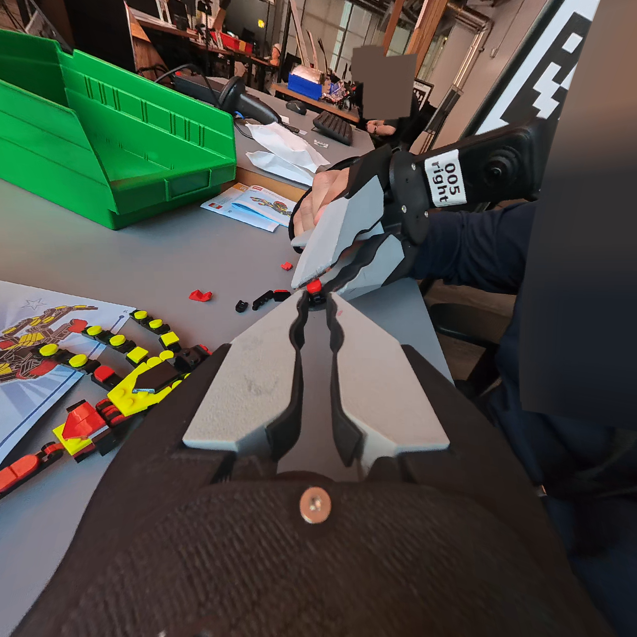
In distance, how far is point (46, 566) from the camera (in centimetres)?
10.9

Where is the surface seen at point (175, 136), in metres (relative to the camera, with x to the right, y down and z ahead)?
(-0.208, -0.264, 0.388)

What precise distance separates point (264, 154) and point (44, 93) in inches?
12.15

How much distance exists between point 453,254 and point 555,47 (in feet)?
1.449

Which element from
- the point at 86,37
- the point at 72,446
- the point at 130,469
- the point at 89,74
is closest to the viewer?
the point at 130,469

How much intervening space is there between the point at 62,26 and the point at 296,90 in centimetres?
215.8

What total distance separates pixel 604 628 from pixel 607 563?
23.1 centimetres

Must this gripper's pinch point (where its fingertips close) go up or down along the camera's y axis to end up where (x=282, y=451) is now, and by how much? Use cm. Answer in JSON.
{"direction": "down", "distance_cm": 5.2}

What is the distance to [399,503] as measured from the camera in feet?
0.164

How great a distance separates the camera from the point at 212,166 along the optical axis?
1.122 feet

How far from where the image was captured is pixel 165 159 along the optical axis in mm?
409

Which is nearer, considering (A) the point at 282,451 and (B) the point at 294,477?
(A) the point at 282,451

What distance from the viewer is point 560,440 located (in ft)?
0.798

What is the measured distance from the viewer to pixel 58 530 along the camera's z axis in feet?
0.383

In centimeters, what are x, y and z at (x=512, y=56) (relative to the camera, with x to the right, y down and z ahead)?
(35.0, -47.1, 48.1)

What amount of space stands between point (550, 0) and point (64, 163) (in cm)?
73.5

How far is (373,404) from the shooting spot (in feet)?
0.241

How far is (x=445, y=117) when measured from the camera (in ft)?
6.856

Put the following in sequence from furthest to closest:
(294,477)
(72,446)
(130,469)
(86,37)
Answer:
1. (86,37)
2. (294,477)
3. (72,446)
4. (130,469)

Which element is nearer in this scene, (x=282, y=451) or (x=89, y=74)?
(x=282, y=451)

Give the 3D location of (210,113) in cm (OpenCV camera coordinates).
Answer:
(-14.6, -27.6, 36.0)

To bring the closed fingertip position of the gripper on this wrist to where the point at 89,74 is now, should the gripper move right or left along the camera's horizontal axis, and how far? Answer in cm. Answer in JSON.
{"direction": "left", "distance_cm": 32.5}

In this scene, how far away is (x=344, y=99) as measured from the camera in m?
2.381

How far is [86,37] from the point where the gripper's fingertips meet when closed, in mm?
820

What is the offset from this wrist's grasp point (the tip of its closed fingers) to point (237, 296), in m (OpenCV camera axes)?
(-0.078, -0.006, 0.106)

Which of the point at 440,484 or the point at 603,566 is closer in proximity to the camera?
the point at 440,484

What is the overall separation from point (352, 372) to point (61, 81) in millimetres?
613
